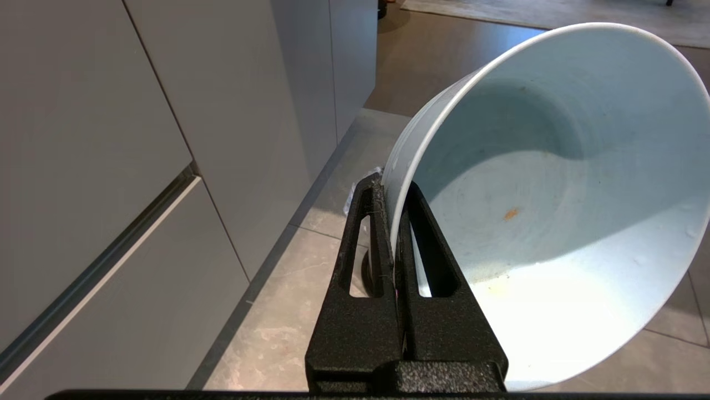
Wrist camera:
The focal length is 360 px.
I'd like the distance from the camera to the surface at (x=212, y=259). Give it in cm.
61.7 centimeters.
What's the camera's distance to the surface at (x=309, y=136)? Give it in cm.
86.6 centimeters.
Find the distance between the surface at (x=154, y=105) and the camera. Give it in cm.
41.8 centimeters.
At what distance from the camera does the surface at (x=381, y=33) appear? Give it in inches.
71.2 inches.
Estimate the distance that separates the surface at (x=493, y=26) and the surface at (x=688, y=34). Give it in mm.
962 millimeters.
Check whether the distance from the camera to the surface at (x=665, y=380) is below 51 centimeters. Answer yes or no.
No.
